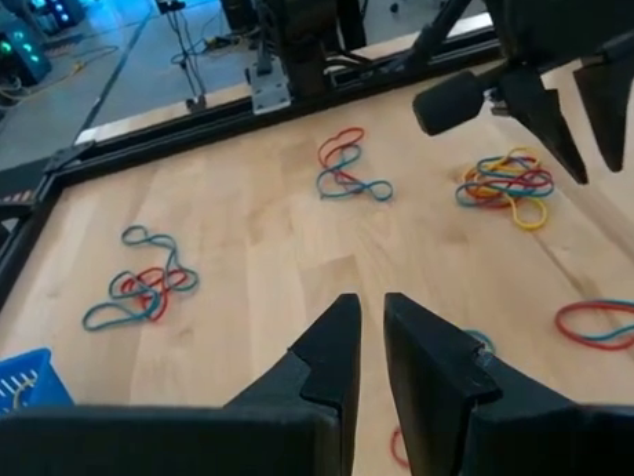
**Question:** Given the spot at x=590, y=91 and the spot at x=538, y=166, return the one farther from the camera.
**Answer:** The spot at x=538, y=166.

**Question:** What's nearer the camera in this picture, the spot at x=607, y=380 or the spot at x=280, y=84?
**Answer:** The spot at x=607, y=380.

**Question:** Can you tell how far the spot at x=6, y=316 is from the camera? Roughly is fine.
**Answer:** 0.43 meters.

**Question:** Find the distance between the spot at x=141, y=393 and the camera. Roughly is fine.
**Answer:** 0.33 meters.

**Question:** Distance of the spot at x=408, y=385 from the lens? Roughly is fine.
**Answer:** 0.08 meters.

